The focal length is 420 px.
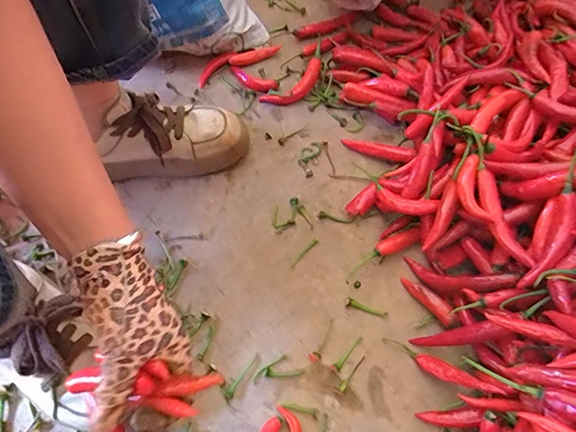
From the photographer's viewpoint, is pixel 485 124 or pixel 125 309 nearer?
pixel 125 309

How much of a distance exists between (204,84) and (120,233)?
385 millimetres

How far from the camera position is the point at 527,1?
0.674 meters

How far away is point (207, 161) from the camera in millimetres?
542

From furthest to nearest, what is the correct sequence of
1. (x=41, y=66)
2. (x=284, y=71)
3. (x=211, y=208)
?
(x=284, y=71) > (x=211, y=208) > (x=41, y=66)

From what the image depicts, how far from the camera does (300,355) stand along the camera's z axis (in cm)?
45.4

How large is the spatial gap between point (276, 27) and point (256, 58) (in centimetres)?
7.9

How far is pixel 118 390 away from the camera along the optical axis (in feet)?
0.958

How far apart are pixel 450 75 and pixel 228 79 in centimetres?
31.7

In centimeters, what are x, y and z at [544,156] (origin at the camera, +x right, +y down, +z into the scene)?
(27.9, -6.4, 45.2)

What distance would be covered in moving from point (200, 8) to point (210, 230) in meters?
0.306

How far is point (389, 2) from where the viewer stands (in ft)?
2.300

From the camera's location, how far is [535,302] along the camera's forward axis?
0.395 metres

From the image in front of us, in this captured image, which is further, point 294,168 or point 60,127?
point 294,168

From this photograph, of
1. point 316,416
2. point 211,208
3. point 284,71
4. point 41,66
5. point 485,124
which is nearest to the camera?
point 41,66

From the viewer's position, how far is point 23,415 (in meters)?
0.446

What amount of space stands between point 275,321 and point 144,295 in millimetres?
197

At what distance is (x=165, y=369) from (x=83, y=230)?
0.121 meters

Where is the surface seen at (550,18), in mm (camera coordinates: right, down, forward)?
(387, -292, 614)

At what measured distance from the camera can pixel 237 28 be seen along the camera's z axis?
2.100ft

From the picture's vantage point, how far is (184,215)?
1.788 ft

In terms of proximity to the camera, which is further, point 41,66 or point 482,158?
point 482,158

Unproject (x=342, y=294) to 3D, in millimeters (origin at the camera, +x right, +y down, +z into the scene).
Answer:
(63, 91, 481)
